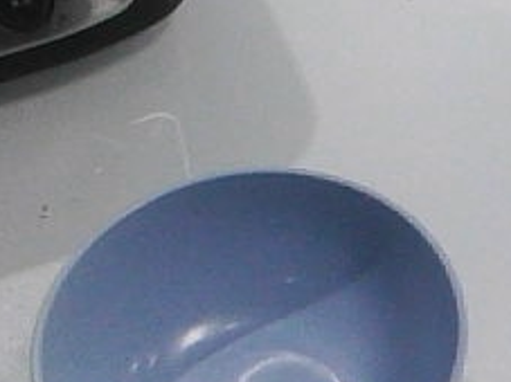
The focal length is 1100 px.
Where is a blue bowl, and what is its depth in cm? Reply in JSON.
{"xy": [248, 347], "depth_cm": 39.5}
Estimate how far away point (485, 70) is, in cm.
47.8
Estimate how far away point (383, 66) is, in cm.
48.4
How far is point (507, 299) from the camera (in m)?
0.409
